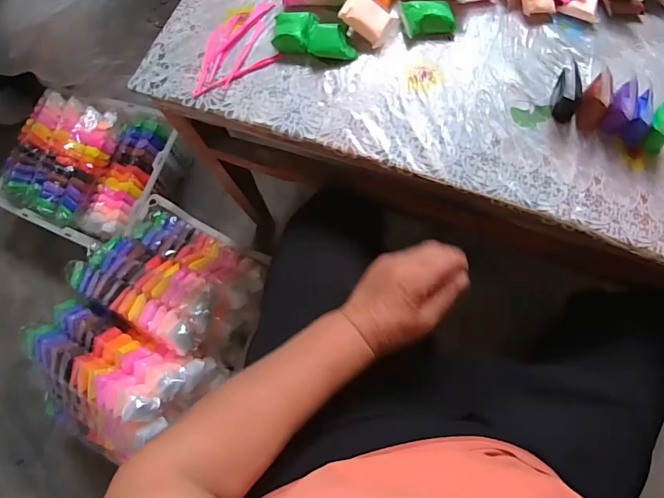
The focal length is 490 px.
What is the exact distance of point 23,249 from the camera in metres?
1.173

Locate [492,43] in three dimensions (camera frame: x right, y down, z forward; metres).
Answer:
(0.181, -0.232, 0.496)

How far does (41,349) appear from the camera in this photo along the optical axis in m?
0.683

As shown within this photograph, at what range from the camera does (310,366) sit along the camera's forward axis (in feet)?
1.304

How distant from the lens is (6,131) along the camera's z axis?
1.240m

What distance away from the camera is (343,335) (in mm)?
422

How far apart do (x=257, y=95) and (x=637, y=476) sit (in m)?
0.611

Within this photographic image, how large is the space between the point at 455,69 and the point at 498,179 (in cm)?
13.5

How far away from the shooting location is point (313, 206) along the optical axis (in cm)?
65.7

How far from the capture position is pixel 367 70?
1.650 feet

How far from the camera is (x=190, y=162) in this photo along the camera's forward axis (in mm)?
1160

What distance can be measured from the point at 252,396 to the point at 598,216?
368 millimetres

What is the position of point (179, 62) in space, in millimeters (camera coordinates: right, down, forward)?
(-188, -221, 538)

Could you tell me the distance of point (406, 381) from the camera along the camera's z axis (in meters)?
0.503

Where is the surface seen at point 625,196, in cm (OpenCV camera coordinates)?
(30.7, -5.1, 44.0)
